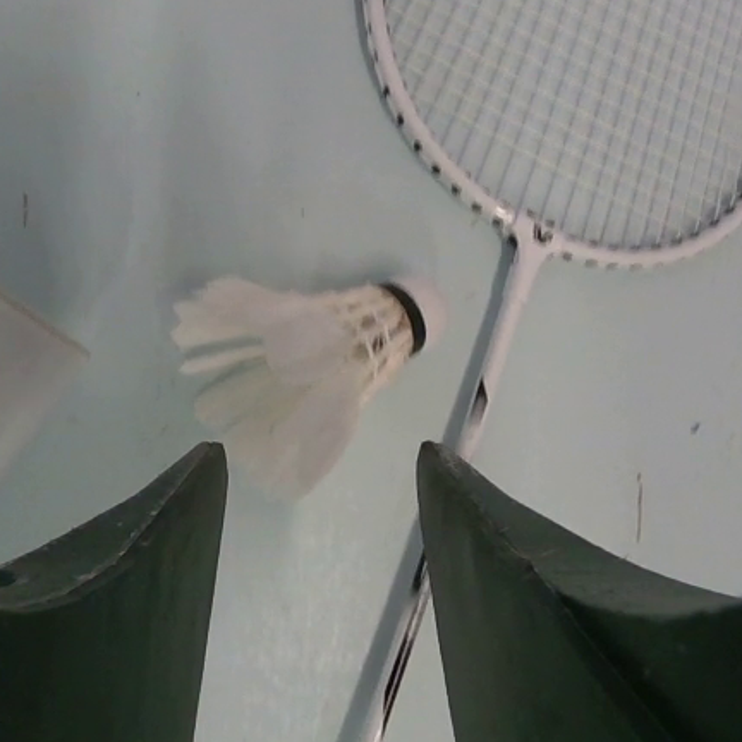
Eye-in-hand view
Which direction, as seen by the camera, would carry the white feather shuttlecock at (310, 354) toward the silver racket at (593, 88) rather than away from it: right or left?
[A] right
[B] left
[A] right
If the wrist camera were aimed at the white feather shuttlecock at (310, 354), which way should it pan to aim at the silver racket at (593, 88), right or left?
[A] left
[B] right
[B] right
